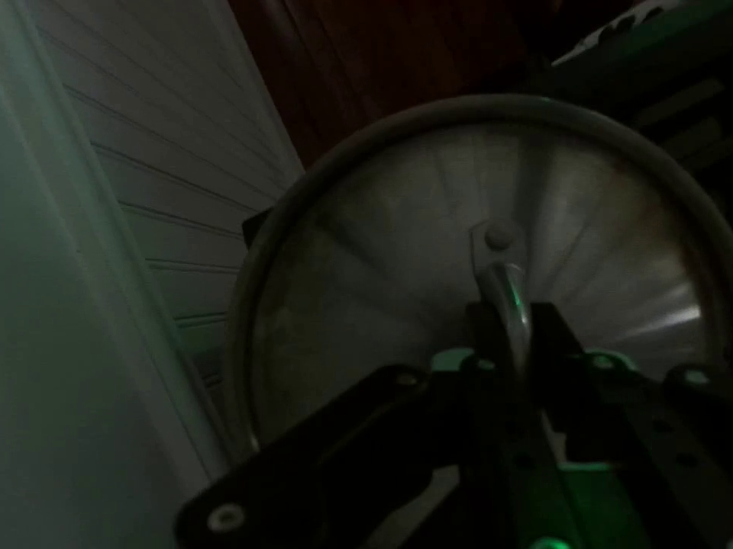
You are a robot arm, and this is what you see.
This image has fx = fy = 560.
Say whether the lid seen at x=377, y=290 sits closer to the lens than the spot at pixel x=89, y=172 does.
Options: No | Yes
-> Yes
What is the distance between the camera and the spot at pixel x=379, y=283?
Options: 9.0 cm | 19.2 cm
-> 19.2 cm
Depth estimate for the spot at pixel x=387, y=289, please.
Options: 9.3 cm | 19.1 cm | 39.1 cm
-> 19.1 cm
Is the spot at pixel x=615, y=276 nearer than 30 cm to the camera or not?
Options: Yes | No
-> Yes
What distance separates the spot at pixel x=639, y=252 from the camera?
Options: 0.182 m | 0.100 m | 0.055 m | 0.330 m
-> 0.182 m
